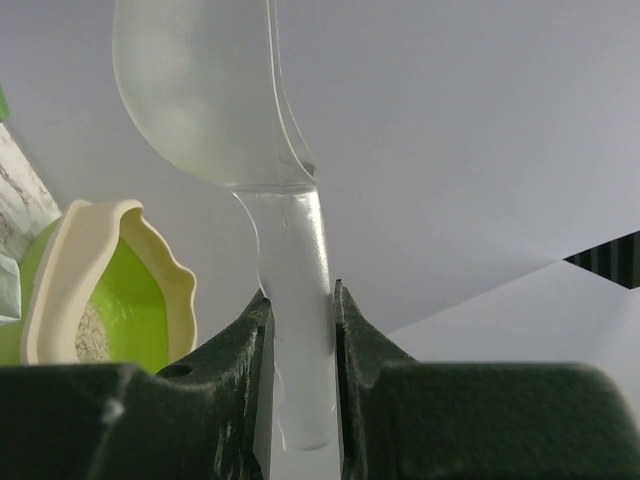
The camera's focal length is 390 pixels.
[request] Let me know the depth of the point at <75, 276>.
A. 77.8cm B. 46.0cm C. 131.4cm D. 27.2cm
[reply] B
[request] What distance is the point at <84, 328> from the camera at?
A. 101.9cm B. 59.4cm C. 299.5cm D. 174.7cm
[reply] B
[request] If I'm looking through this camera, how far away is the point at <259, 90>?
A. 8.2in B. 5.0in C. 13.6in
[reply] B
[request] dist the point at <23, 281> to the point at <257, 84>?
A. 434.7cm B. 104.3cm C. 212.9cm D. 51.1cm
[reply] D
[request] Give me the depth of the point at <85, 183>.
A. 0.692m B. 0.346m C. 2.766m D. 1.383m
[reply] A
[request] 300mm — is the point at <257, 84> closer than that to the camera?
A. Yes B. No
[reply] A
